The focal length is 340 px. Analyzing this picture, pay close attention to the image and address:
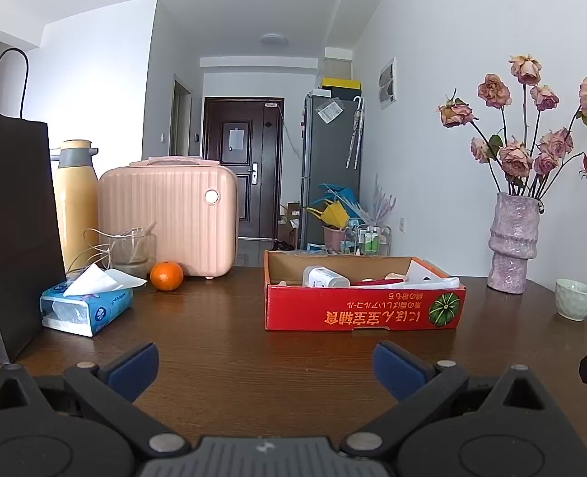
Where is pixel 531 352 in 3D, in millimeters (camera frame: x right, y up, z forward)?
(383, -170, 417)

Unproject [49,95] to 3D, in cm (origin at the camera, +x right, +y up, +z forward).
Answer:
(-231.1, 145.3, 243.6)

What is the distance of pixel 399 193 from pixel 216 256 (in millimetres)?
1775

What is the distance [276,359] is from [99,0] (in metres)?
3.523

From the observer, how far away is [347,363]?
1.314 ft

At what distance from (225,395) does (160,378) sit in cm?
8.0

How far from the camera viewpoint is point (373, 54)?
2.688 meters

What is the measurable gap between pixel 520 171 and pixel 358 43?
3336 mm

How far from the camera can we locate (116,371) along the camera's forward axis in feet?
0.303

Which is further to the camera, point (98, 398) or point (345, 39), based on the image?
point (345, 39)

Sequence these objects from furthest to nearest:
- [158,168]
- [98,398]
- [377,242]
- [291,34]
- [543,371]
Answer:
[291,34], [377,242], [158,168], [543,371], [98,398]

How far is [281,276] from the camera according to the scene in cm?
69.7

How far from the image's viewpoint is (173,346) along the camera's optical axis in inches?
16.12

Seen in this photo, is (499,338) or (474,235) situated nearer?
(499,338)

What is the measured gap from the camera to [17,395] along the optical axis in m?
0.063

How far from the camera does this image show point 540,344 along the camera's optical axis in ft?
1.448

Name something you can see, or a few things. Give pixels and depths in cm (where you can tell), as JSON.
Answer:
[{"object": "white bottle", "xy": [325, 277], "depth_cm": 54.8}, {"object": "blue tissue pack", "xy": [86, 304], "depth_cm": 38.8}, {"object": "orange", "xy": [166, 275], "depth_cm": 59.5}, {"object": "green cup", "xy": [576, 299]}, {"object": "glass jar", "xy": [132, 248]}, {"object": "shallow red cardboard box", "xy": [364, 313], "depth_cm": 48.6}]

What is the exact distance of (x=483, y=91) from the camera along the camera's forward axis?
1.907ft
